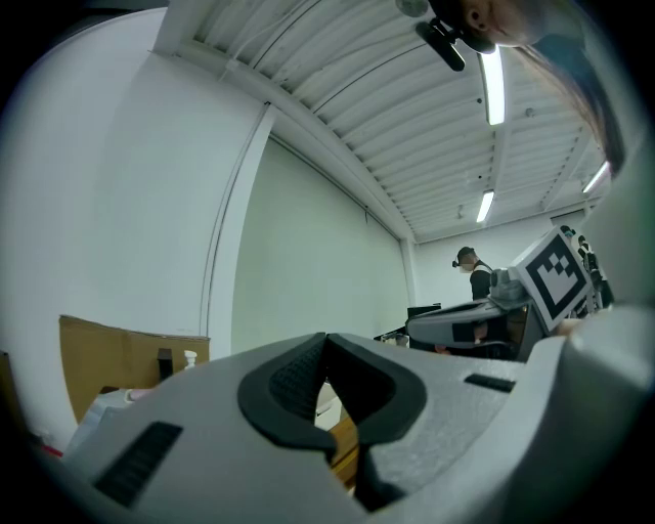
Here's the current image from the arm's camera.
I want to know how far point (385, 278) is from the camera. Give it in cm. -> around 252 cm
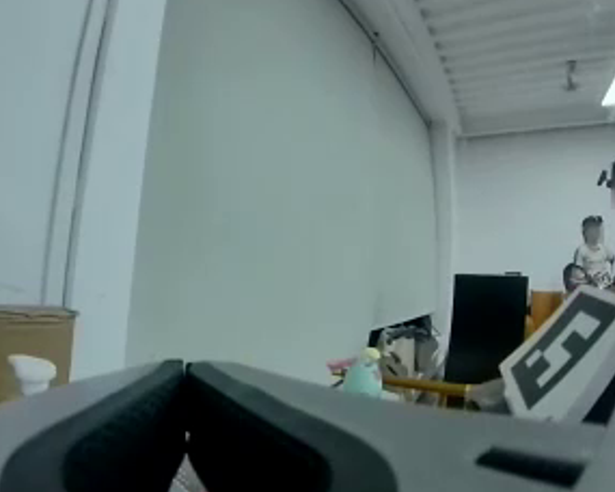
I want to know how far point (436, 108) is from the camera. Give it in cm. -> around 367 cm
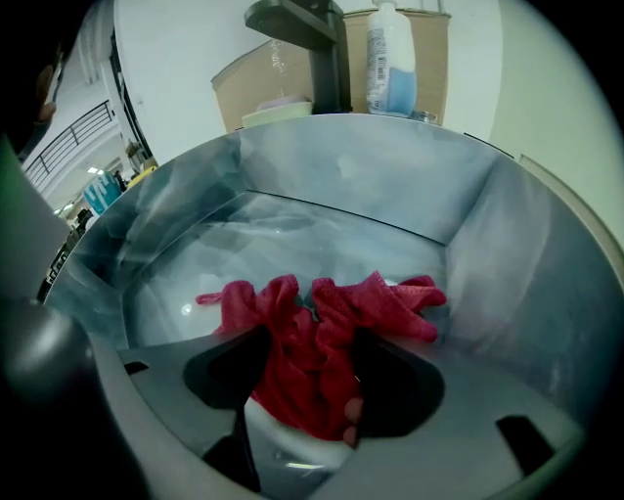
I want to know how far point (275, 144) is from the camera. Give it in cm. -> around 19 cm
